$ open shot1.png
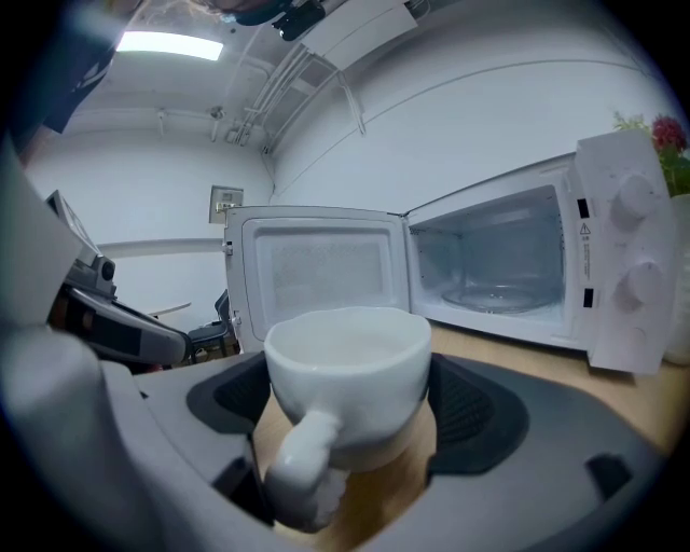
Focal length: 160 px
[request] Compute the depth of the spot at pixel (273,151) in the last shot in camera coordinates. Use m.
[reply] The distance between the camera and the spot at pixel (273,151) in the last shot comes out to 2.27 m.
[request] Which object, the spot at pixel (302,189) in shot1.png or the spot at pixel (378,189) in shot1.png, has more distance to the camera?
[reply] Given the spot at pixel (302,189) in shot1.png and the spot at pixel (378,189) in shot1.png, the farther one from the lens is the spot at pixel (302,189) in shot1.png.
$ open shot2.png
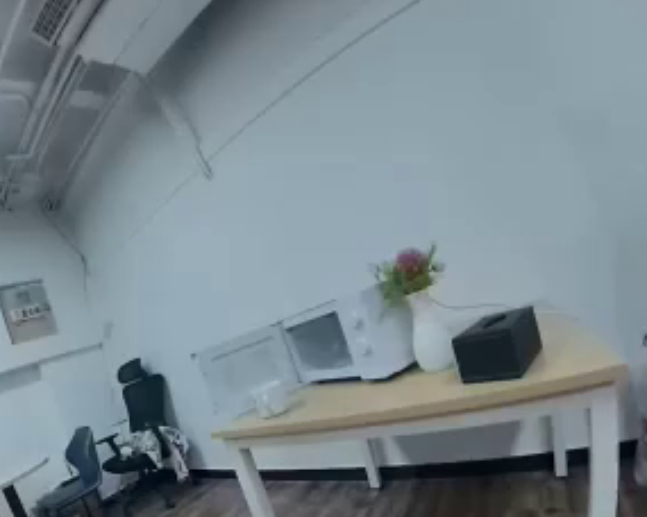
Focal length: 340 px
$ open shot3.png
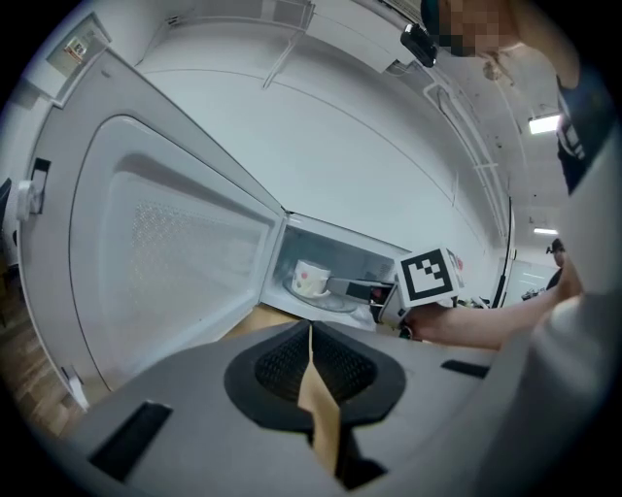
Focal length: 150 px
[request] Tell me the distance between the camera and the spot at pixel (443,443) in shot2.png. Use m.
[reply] Seen from the camera, the spot at pixel (443,443) in shot2.png lies at a depth of 1.66 m.
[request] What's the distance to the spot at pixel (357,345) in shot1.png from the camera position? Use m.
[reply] The spot at pixel (357,345) in shot1.png has a depth from the camera of 0.10 m.
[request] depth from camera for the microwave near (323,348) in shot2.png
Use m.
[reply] The distance from the camera to the microwave near (323,348) in shot2.png is 1.21 m.
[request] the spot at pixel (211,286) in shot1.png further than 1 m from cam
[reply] yes
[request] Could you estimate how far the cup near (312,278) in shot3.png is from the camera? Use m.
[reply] The range from the camera to the cup near (312,278) in shot3.png is 0.38 m.
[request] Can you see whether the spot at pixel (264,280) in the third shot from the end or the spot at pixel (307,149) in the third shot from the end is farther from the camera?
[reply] From the camera's viewpoint, the farther of the spot at pixel (264,280) in the third shot from the end and the spot at pixel (307,149) in the third shot from the end is the spot at pixel (307,149) in the third shot from the end.
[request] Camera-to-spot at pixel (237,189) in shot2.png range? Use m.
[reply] The image puts the spot at pixel (237,189) in shot2.png at a depth of 2.16 m.
